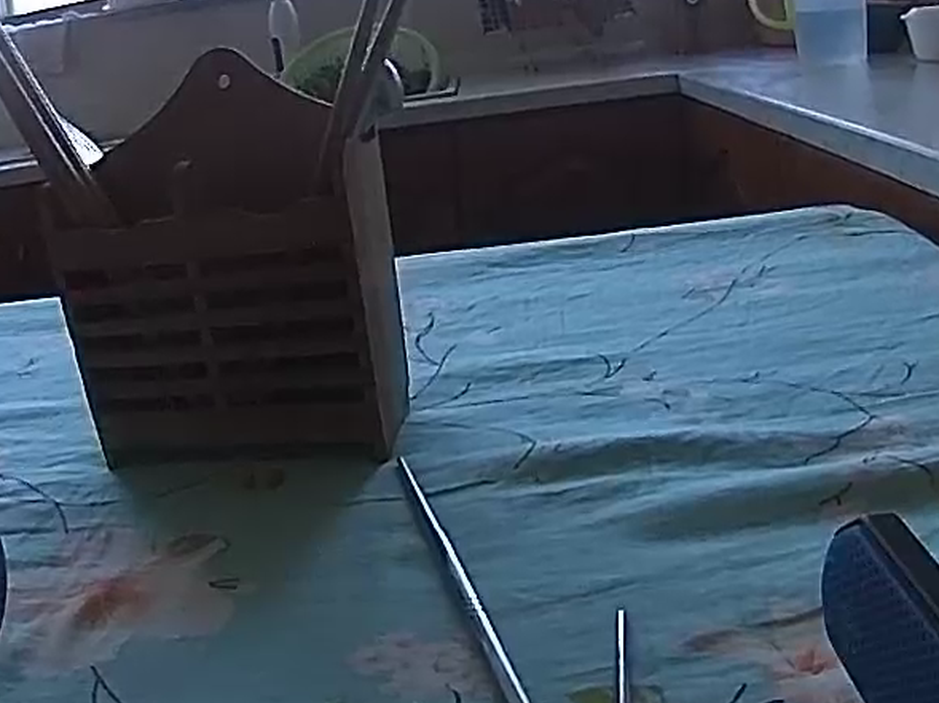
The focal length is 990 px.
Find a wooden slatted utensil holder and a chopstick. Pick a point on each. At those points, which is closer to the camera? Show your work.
Wooden slatted utensil holder: at (231, 319), depth ≈ 42.2 cm
Chopstick: at (480, 622), depth ≈ 28.6 cm
Compare the depths: 28.6 < 42.2
Answer: chopstick
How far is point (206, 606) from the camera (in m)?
0.320
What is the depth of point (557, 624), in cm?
28.4
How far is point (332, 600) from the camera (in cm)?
31.5
